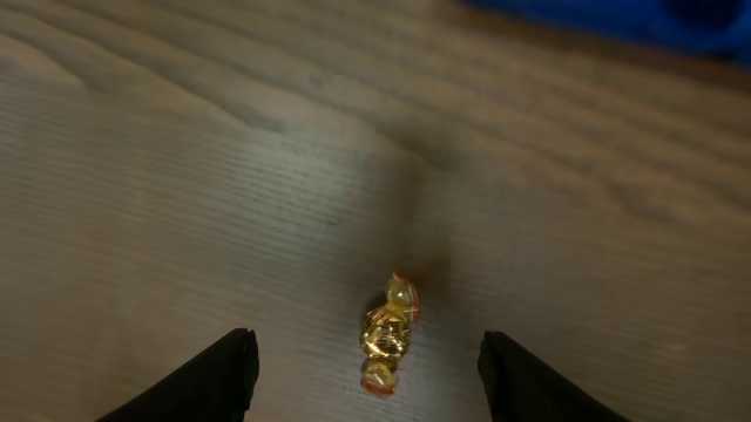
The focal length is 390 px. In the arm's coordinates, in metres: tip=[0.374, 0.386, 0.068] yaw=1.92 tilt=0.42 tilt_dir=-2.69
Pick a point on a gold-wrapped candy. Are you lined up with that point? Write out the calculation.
Gold-wrapped candy: at (392, 318)
Going straight down, the gripper lands at: (383, 268)
Error right in the image ≈ 0.005 m
Error up in the image ≈ -0.018 m
Image right, in the arm's axes = (cos(yaw), sin(yaw)) = (cos(1.92), sin(1.92)) = (-0.342, 0.940)
Image up, in the arm's axes = (-sin(yaw), cos(yaw)) = (-0.940, -0.342)
Move = error right × image right + error up × image up = 0.005 × (-0.342, 0.940) + (-0.018) × (-0.940, -0.342) = (0.015, 0.011) m
New position = tip + move = (0.374, 0.386) + (0.015, 0.011) = (0.389, 0.397) m
Length of the move = √(0.015² + 0.011²) = 0.019 m
Lined up (within 0.02 m)? 0.019 < 0.02, so yes
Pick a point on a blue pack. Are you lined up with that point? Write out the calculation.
Blue pack: at (699, 27)
Going straight down, the gripper lands at: (383, 268)
Error right in the image ≈ 0.112 m
Error up in the image ≈ 0.099 m
Image right, in the arm's axes = (cos(yaw), sin(yaw)) = (cos(1.92), sin(1.92)) = (-0.342, 0.940)
Image up, in the arm's axes = (-sin(yaw), cos(yaw)) = (-0.940, -0.342)
Move = error right × image right + error up × image up = 0.112 × (-0.342, 0.940) + 0.099 × (-0.940, -0.342) = (-0.131, 0.071) m
New position = tip + move = (0.374, 0.386) + (-0.131, 0.071) = (0.243, 0.457) m
Length of the move = √((-0.131)² + 0.071²) = 0.149 m
Lined up (within 0.02 m)? 0.149 ≥ 0.02, so no
